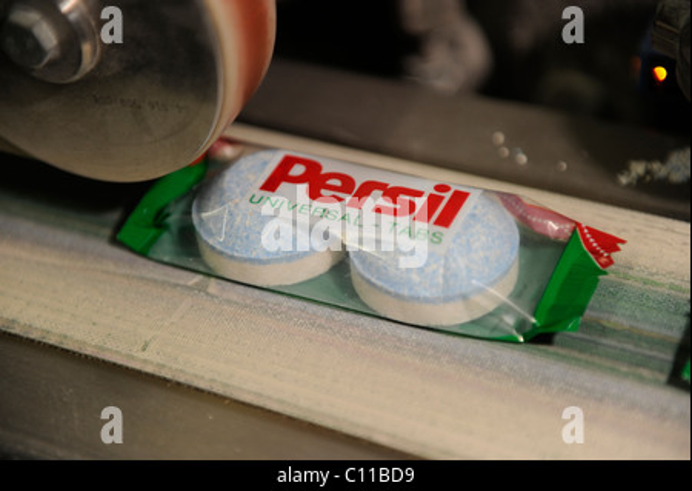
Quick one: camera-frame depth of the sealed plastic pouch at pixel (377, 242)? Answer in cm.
The camera is 30 cm from the sealed plastic pouch at pixel (377, 242).

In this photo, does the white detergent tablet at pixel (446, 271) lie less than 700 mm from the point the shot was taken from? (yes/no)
yes

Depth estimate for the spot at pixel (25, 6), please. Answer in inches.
That's 11 in.

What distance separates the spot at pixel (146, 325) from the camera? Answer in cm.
Depth: 30 cm.

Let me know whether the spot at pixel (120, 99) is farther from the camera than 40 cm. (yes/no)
no

